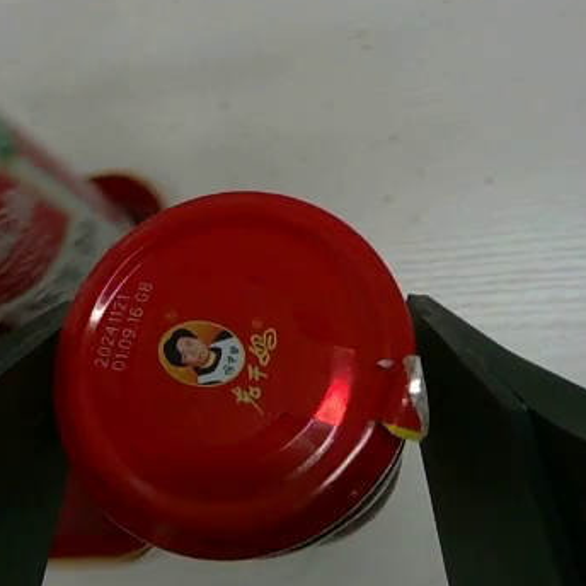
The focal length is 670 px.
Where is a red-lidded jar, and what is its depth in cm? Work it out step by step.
Position in the image: (241, 396)
Edge pixels: (192, 201), (280, 553)
Size in pixels = sqrt((280 - 192)^2 + (553 - 201)^2) = 363 px
Real size ≈ 6.1 cm
Distance from the camera = focal length * real size / size in pixels = 670 * 6.1 / 363 = 11.3 cm
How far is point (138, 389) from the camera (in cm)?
11.2
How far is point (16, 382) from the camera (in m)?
0.10
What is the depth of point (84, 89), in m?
0.35
